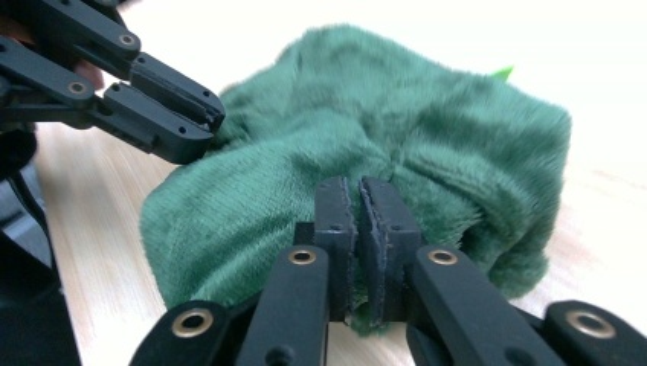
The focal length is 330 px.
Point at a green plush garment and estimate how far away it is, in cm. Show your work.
Location: (356, 110)
Endpoints: (177, 168), (565, 157)
Span in the image = √((565 − 177)² + (168 − 157)²) = 388 px
Actual span ≈ 14.1 cm
Depth = focal length × actual span / span in the image = 330 × 14.1 / 388 = 12.0 cm
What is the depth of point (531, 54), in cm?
21.0
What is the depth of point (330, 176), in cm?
10.1
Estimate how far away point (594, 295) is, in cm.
13.0
